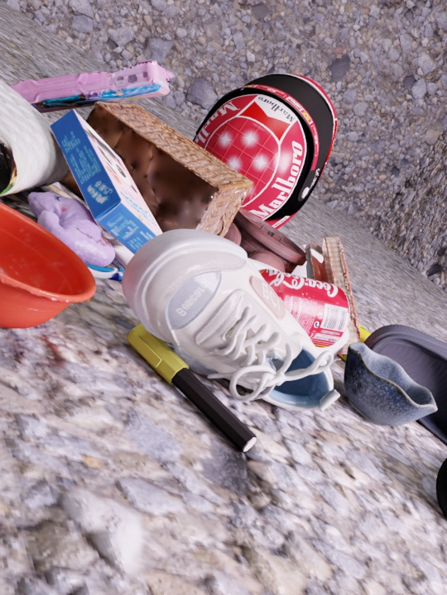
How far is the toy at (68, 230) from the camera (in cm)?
67.6
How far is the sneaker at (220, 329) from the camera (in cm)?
57.8
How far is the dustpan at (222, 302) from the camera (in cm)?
80.0
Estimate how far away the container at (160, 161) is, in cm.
89.0
